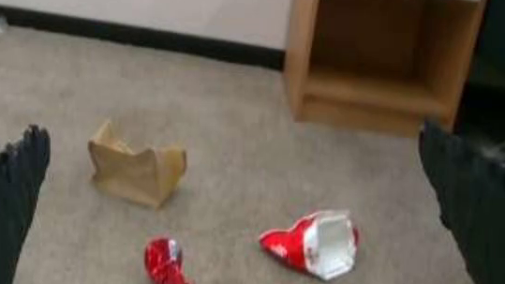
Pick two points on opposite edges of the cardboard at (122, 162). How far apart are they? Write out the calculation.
Real span ≈ 16.4 cm
Edge pixels: (88, 149), (177, 183)
Apparent span = sqrt((177 - 88)^2 + (183 - 149)^2) = 95 px
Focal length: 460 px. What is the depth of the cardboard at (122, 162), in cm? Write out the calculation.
Depth = focal length * real span / apparent span = 460 * 16.4 / 95 = 79.4 cm
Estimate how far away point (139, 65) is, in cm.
136.5
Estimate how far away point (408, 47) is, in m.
1.40
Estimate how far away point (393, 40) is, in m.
1.40
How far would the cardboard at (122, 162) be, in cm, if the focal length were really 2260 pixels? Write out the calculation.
Depth = focal length * real span / apparent span = 2260 * 16.4 / 95 = 390.1 cm
